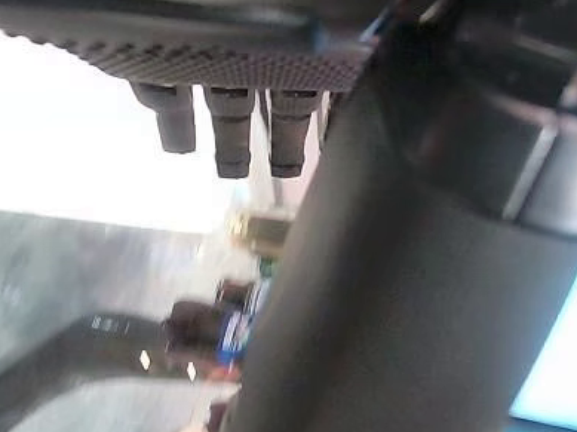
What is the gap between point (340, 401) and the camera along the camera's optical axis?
7.3cm

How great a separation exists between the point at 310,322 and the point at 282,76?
0.147 ft

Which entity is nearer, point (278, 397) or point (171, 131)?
point (278, 397)

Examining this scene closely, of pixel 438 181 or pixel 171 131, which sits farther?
pixel 171 131

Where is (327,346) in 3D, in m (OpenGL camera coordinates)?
(0.006, -0.021, -0.072)

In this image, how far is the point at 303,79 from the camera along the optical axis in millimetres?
85

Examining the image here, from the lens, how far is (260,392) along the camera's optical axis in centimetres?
8.2

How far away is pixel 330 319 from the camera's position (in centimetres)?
7.1

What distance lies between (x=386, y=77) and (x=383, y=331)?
0.037 metres

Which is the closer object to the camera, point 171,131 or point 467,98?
point 467,98

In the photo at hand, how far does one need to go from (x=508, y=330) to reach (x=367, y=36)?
4.5 centimetres

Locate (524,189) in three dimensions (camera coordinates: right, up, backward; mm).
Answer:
(28, 3, -56)

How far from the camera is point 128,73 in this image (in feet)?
0.280

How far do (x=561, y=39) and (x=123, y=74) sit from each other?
7.3 centimetres

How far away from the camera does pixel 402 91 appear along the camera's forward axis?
0.204 ft

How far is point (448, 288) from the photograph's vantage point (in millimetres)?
63

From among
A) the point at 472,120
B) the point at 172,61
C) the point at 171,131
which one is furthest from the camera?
the point at 171,131

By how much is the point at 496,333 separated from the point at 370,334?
0.017 meters

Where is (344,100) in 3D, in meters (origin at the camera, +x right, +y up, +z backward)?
(0.009, 0.018, -0.071)

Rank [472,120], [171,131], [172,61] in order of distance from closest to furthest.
[472,120] → [172,61] → [171,131]

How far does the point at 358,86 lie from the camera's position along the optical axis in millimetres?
68

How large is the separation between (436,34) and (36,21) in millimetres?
57

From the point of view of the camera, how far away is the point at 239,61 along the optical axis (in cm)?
7.5
